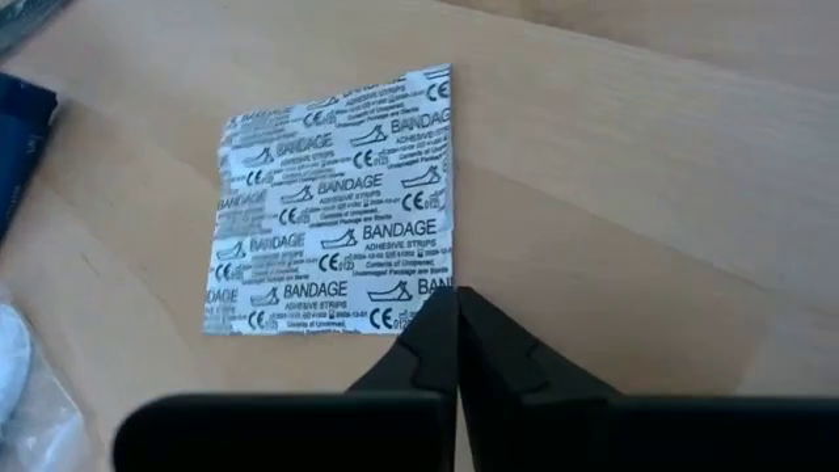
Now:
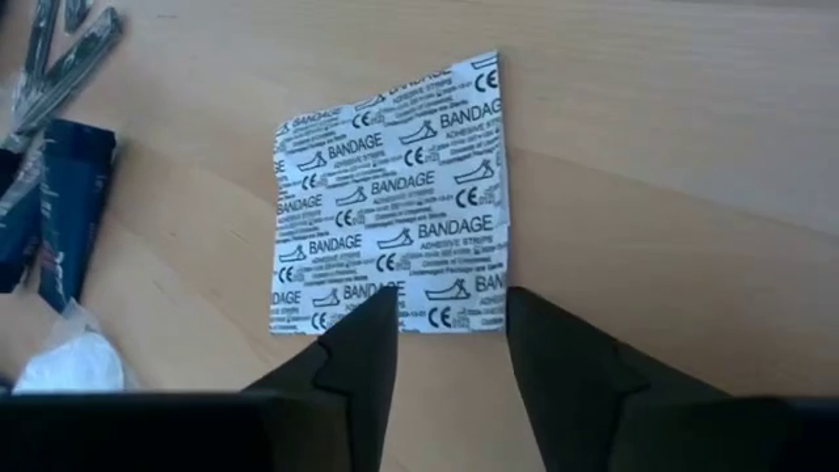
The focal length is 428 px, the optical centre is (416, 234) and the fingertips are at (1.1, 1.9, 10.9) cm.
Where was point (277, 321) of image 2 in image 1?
[211, 320]
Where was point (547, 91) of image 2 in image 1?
[493, 107]
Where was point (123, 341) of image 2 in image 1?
[37, 316]
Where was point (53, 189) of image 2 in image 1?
out of view
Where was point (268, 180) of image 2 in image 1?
[215, 169]
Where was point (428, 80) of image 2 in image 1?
[381, 86]
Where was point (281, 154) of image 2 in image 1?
[226, 148]
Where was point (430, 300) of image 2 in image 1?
[372, 301]
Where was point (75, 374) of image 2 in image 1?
out of view
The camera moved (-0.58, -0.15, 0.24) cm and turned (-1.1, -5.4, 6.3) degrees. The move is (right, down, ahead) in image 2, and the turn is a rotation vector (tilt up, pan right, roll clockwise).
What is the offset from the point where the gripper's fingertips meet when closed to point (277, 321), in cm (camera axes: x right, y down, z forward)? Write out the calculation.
Match in image 1: (211, 320)
Lens distortion: small, but the parallax is too slight for a reliable depth
Depth by eye ≈ 14.8 cm
Right of the camera = (x - centre x) * depth / focal length = (277 - 416) * 14.8 / 428 = -4.8 cm
Down from the camera = (y - centre y) * depth / focal length = (321 - 234) * 14.8 / 428 = 3.0 cm
From the fingertips = (right, down, depth) - fingertips = (-4.8, 3.0, 14.8) - (1.1, 1.9, 10.9) = (-5.9, 1.1, 3.9) cm
Would closing now pinch that exact spot? no
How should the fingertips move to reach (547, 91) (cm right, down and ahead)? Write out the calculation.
Match in image 1: (493, 107)
Lens distortion: small
Without the rotation = (493, 107) rotated by (1.1, 5.4, -6.3) degrees = (521, 85)
Shift in x = 521 - 547 = -26 px
Pixels from centre = 521 - 416 = 105 px
Depth = (focal length * move right - pixels from centre * move ahead) / shift = (428 * (-0.58) - 105 * 0.24) / (-26) = (-248.24 - 25.2) / (-26) = -273.44 / (-26) = 10.5 cm
Right of the camera = (x - centre x) * depth / focal length = (547 - 416) * 10.5 / 428 = 3.2 cm
Down from the camera = (y - centre y) * depth / focal length = (91 - 234) * 10.5 / 428 = -3.5 cm
From the fingertips = (right, down, depth) - fingertips = (3.2, -3.5, 10.5) - (1.1, 1.9, 10.9) = (2.1, -5.4, -0.4) cm
Would closing now pinch that exact spot? no
